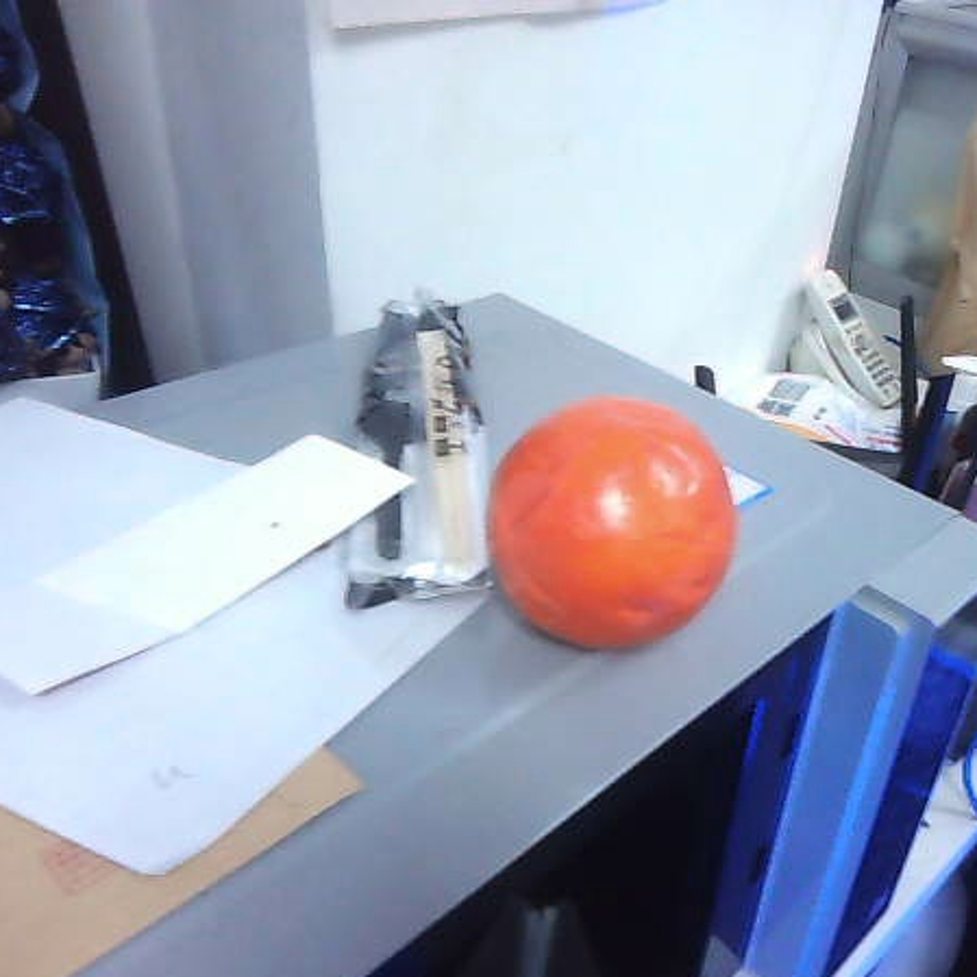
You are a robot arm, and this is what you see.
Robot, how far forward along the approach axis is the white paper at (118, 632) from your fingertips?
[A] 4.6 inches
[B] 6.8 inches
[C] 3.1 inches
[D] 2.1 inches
[B]
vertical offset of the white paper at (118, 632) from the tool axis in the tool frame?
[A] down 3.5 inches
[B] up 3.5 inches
[A]
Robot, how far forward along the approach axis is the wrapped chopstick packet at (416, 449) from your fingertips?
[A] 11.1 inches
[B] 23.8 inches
[A]
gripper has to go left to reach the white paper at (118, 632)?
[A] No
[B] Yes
[B]
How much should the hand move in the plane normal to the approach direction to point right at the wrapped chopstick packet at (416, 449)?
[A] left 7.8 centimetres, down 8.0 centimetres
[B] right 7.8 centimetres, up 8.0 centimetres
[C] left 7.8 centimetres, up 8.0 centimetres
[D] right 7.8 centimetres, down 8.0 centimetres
[A]
